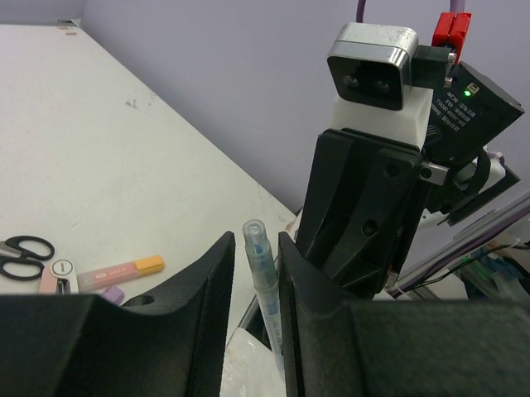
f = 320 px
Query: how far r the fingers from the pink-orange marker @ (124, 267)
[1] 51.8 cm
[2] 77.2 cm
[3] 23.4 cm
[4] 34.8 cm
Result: 4
